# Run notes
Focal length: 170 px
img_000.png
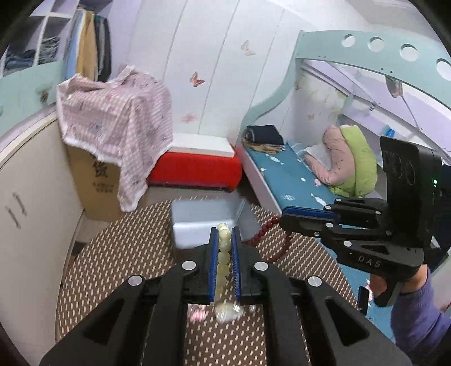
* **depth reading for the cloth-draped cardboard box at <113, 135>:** 62.3 centimetres
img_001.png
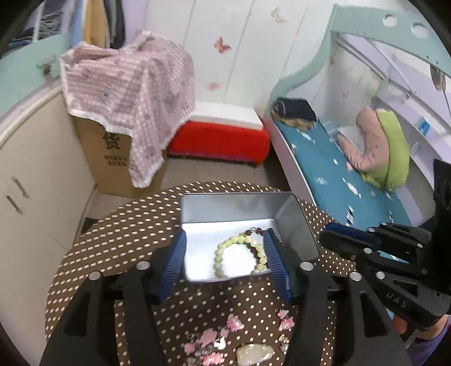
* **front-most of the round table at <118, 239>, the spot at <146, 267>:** the spot at <146, 267>
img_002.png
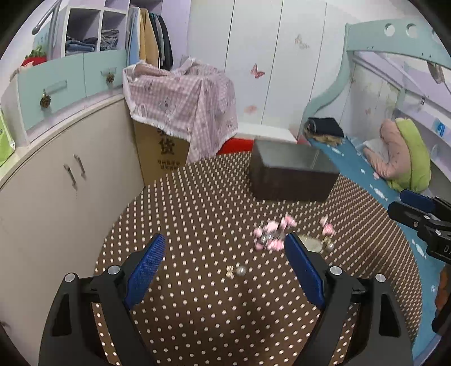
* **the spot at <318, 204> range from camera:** 28.4 centimetres
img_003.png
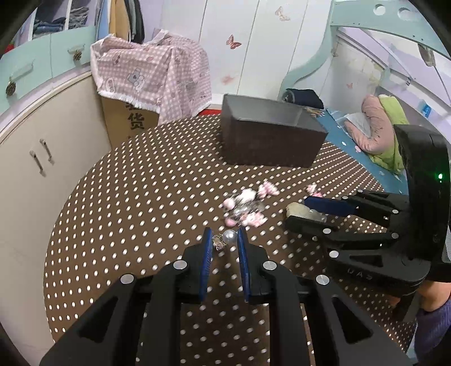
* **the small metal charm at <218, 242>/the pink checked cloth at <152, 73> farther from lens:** the pink checked cloth
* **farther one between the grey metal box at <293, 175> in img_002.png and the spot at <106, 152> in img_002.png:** the spot at <106, 152> in img_002.png
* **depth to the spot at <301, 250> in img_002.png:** 8.7 centimetres
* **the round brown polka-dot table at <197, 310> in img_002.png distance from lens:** 14.7 centimetres
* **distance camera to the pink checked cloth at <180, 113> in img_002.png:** 75.8 centimetres
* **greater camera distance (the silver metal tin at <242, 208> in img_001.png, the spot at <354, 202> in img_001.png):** the spot at <354, 202> in img_001.png
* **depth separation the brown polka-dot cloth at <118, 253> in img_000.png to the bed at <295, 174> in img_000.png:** 105.0 centimetres
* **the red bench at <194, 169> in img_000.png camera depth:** 135.5 centimetres
